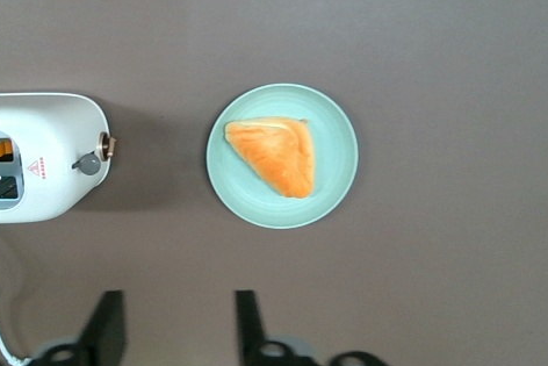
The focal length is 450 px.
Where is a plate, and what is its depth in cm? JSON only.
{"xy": [336, 173], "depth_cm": 60.0}
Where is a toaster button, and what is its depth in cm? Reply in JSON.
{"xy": [87, 163], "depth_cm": 49.2}
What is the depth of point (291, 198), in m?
0.612
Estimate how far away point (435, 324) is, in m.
0.649
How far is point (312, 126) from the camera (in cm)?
59.3
